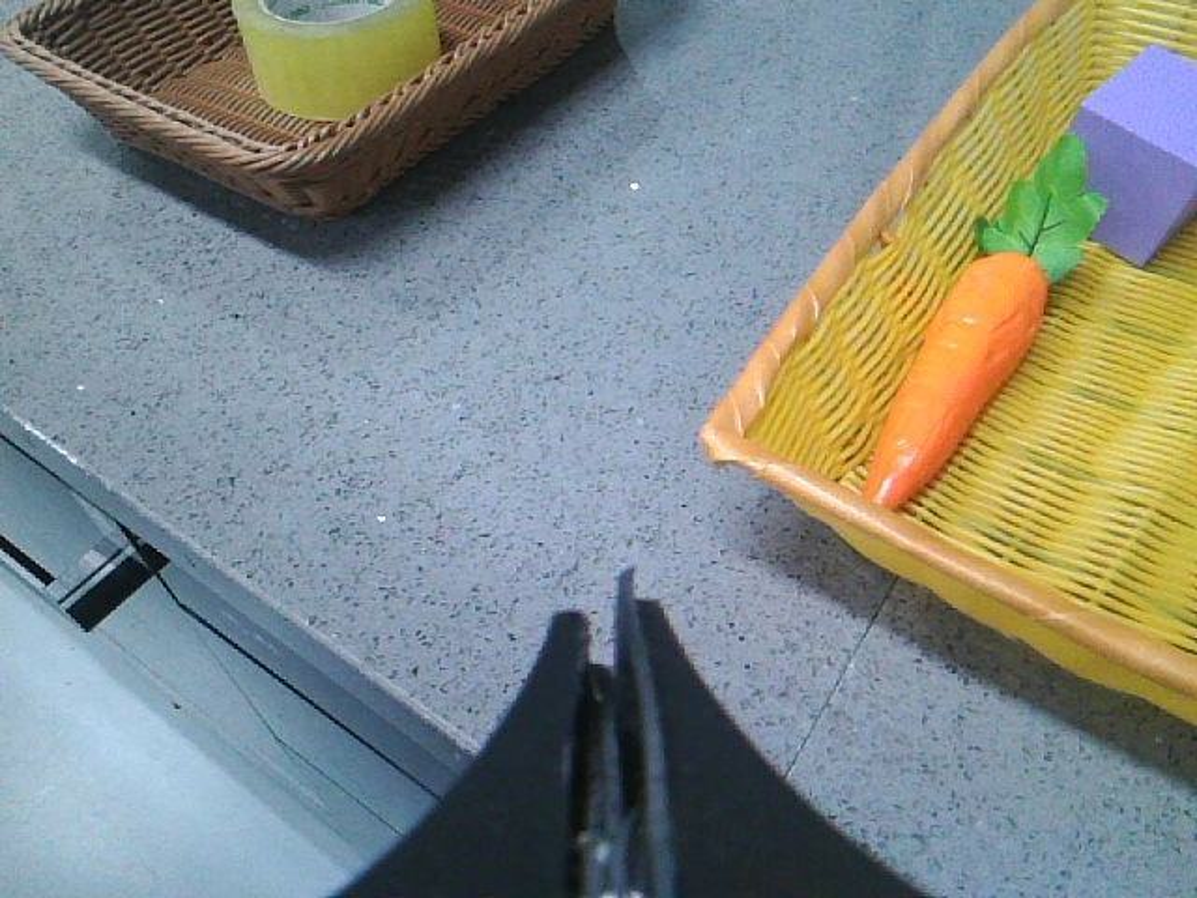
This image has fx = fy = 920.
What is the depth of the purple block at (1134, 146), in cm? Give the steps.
Actual size ≈ 8.9 cm
Edges: (1134, 58), (1134, 262)
Size in pixels = 262 - 58 = 204 px
Distance from the camera = focal length * actual size / size in pixels = 920 * 8.9 / 204 = 40.1 cm
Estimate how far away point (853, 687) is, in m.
0.311
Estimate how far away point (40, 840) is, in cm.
105.5
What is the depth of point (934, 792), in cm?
28.9
